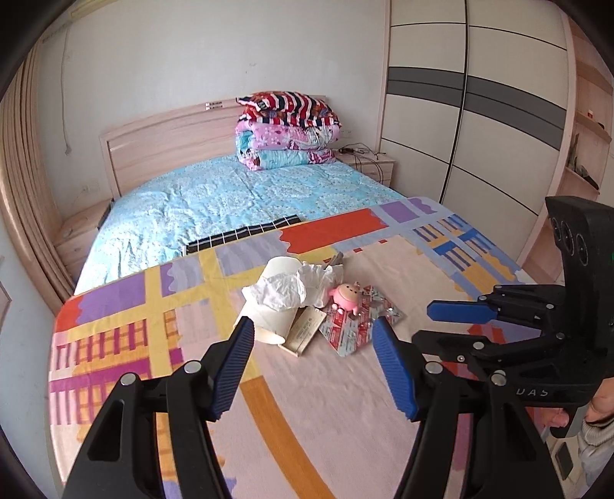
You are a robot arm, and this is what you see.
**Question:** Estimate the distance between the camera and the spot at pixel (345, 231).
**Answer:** 0.372 meters.

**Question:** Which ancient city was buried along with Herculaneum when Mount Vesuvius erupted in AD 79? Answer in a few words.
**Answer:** Pompeii

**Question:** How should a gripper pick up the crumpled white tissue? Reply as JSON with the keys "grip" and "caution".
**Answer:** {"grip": "pinch a raised fold lightly and lift straight up", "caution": "avoid tearing it or dragging the nearby items along"}

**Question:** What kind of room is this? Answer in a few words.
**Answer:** A bedroom

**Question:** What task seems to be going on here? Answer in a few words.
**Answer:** Picking up or sorting a pile of small items

